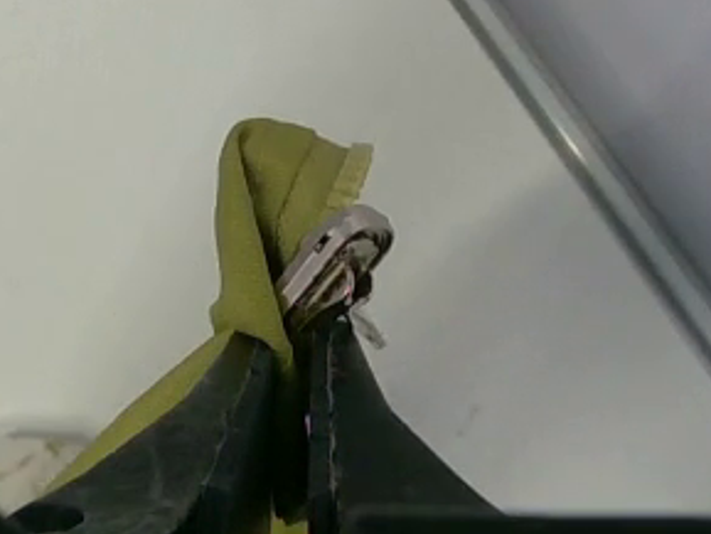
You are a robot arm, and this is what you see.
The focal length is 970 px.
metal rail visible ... True
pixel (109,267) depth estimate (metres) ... 0.491
